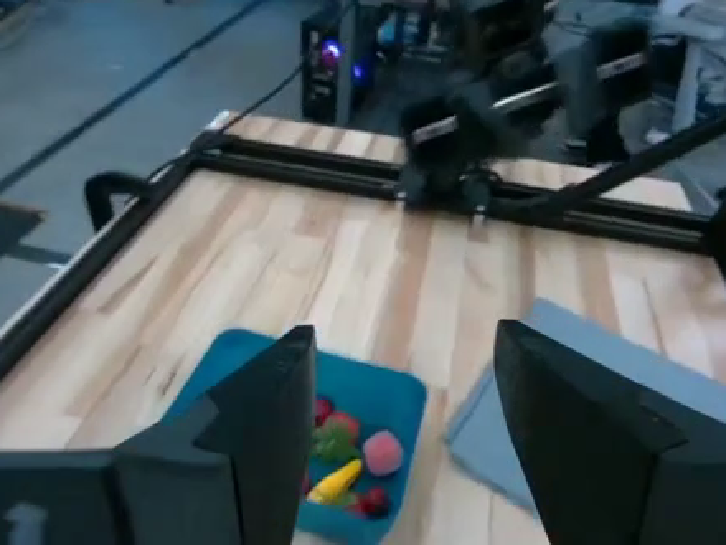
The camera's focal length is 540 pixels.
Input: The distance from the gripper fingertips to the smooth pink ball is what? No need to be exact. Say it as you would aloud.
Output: thirty-five centimetres
